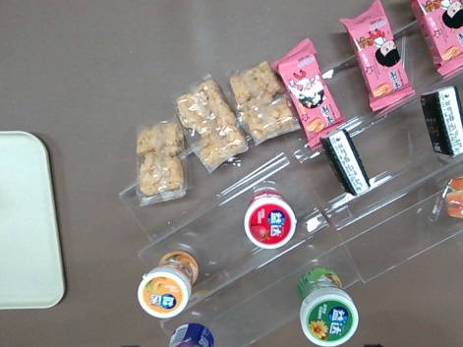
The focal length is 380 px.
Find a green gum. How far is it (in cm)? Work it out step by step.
Location: (329, 316)
Edge pixels: (300, 318), (350, 297)
Size in pixels = √((350 − 300)² + (318 − 297)²) = 54 px
True size ≈ 5.1 cm
Depth = focal length × true size ÷ size in pixels = 380 × 5.1 ÷ 54 = 35.9 cm
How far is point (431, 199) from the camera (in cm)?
57.2
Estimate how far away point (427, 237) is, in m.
0.585
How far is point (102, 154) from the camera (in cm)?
54.5
